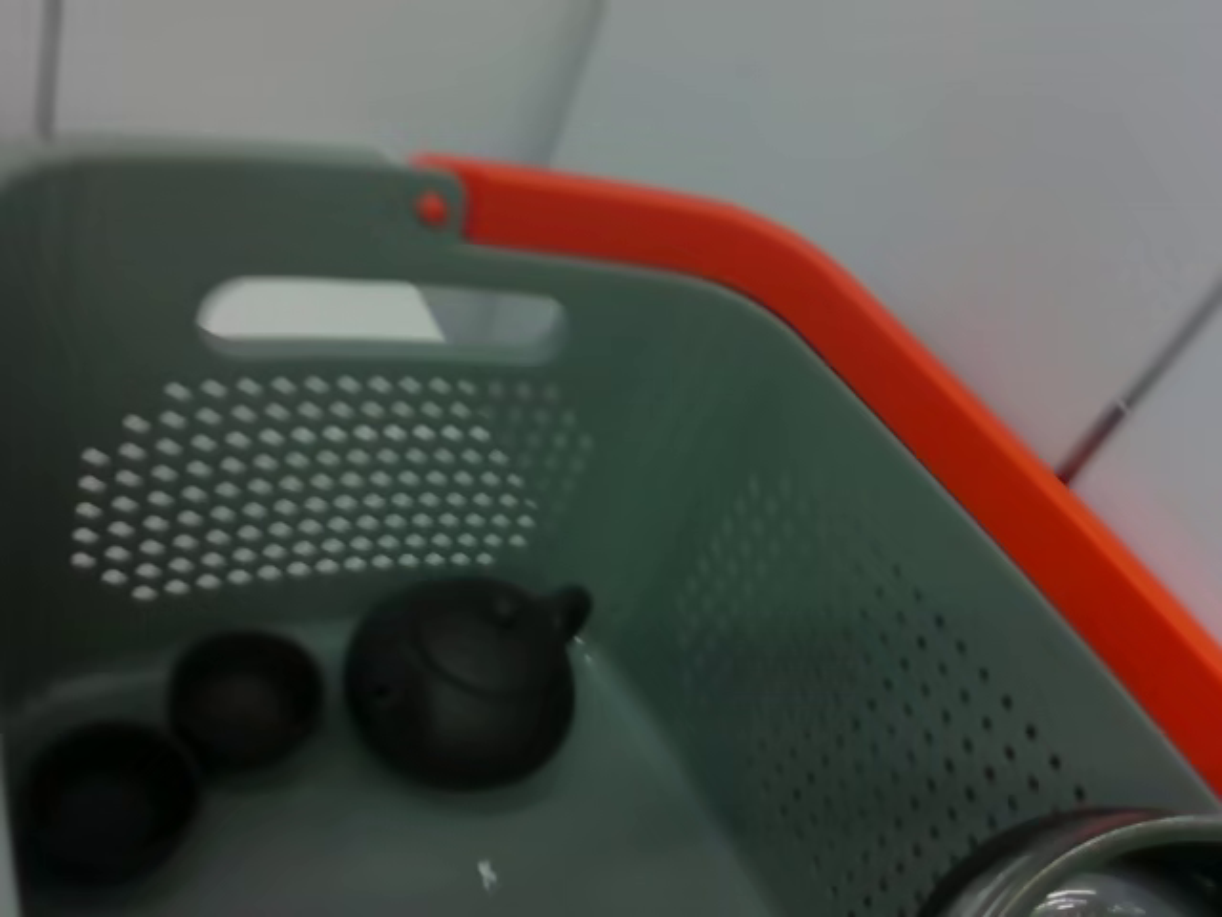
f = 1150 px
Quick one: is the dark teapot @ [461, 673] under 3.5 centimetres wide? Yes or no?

no

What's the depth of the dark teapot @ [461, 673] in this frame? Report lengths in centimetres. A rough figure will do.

37

